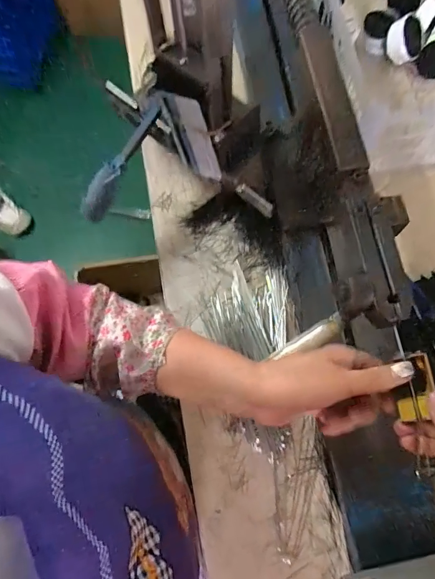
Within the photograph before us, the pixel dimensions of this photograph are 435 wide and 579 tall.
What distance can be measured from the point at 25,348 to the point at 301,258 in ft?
1.063

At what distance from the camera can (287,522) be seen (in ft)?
1.201

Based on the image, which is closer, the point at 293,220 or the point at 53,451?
the point at 53,451

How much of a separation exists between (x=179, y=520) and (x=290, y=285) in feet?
0.979

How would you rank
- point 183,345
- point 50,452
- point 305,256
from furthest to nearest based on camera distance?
point 305,256 → point 183,345 → point 50,452

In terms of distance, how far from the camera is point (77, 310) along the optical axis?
0.313 meters

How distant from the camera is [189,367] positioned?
29.4 centimetres

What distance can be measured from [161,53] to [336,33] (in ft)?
1.122

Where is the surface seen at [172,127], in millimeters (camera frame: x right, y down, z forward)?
(-44, -162, 417)

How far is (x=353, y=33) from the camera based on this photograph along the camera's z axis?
0.562 metres

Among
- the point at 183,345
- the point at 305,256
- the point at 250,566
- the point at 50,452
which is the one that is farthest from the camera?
the point at 305,256

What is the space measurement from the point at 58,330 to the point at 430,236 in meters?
0.458

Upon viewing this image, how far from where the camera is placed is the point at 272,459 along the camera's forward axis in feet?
1.284

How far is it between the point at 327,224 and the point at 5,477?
1.335 feet

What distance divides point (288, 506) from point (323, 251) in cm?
30.9

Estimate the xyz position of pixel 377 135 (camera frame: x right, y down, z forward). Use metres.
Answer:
(0.193, -0.178, 0.453)

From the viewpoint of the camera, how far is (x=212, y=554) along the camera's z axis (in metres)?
0.359

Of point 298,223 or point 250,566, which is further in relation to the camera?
point 298,223

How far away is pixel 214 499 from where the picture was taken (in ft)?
1.252

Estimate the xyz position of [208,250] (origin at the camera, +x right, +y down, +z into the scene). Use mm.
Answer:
(-10, -46, 496)

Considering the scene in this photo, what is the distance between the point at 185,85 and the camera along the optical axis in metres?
0.363

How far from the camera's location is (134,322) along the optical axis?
12.37 inches
